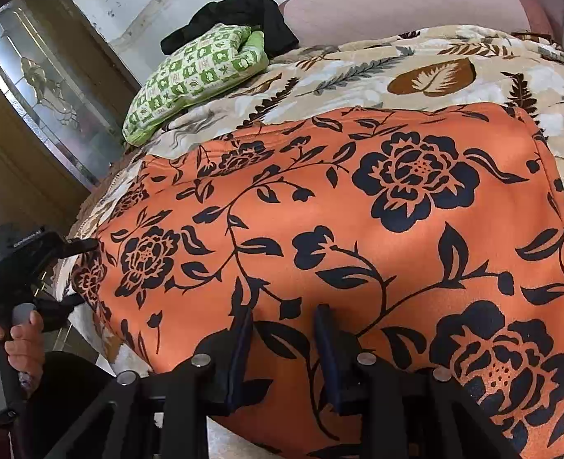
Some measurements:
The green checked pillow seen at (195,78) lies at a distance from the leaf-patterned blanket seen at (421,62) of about 483 millimeters.
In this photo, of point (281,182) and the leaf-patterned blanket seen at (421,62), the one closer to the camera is point (281,182).
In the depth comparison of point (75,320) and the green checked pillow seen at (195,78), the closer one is point (75,320).
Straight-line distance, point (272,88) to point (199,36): 351 millimeters.
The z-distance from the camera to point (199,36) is 530 millimeters.
